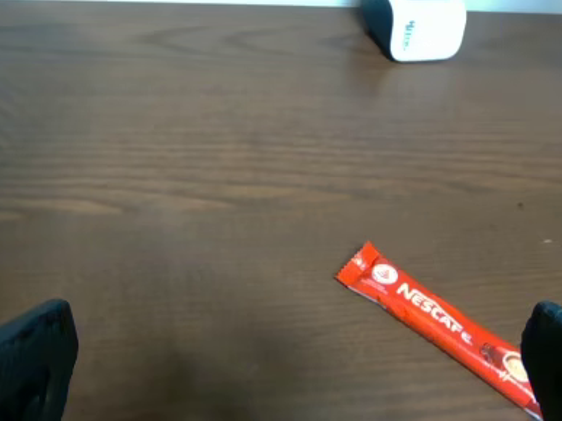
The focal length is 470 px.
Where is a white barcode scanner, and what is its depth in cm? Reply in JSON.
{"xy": [414, 12], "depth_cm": 48.1}
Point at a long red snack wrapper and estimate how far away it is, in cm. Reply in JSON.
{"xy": [372, 276], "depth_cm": 28.2}
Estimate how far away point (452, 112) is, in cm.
44.8
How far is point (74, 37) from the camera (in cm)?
48.7
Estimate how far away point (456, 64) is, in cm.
52.7
